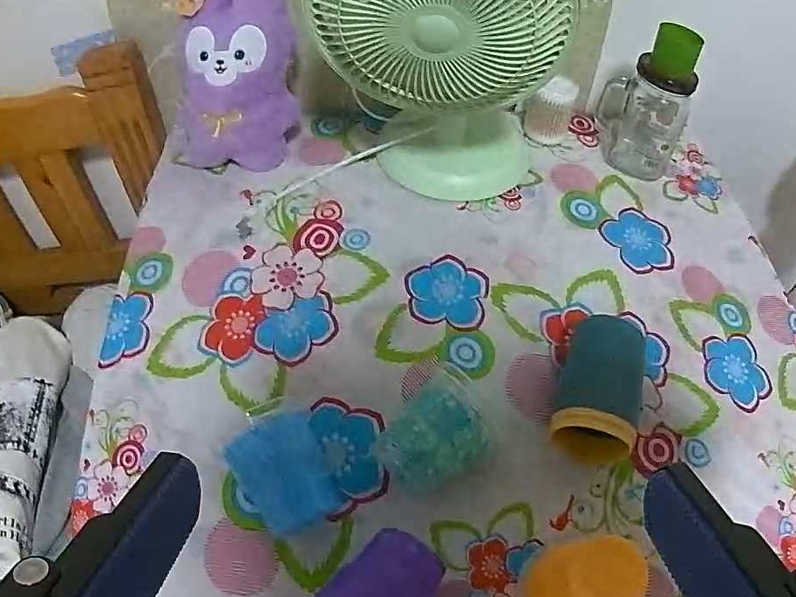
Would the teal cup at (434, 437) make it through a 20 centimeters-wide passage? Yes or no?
Yes

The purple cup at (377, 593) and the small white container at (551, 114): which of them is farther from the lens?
The small white container

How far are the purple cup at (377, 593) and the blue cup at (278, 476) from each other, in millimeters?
About 99 millimeters

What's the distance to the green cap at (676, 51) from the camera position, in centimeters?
About 46.9 centimeters

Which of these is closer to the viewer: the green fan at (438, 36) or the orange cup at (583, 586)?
The orange cup

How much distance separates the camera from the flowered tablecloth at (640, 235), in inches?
About 21.4 inches

